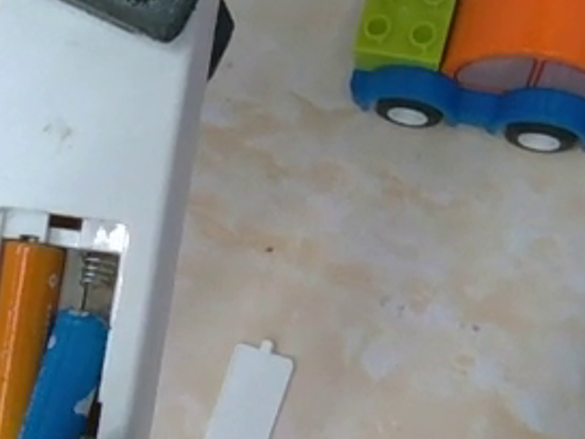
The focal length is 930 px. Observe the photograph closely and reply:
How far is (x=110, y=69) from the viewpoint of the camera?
154 millimetres

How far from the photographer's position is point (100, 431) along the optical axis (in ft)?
0.488

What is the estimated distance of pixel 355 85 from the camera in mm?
370

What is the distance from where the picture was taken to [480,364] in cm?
35.5

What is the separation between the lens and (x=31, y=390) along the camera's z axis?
0.152 metres

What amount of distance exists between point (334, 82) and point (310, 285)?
0.083 metres

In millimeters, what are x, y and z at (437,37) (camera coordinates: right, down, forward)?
(49, -63, 349)

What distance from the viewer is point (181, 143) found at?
15.5 centimetres

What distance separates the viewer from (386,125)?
1.258 feet

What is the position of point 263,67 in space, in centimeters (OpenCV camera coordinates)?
(-1.4, -6.1, 39.5)

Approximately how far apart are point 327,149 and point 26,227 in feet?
0.781

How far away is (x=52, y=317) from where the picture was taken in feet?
0.507

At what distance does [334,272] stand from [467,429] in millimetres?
77

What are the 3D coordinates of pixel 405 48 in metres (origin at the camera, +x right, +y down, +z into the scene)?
(0.038, -0.060, 0.350)

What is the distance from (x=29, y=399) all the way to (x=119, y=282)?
0.084ft

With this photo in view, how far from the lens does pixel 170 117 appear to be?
153mm

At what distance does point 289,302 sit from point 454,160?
8.4 centimetres

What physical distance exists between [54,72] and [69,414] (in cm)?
5.7
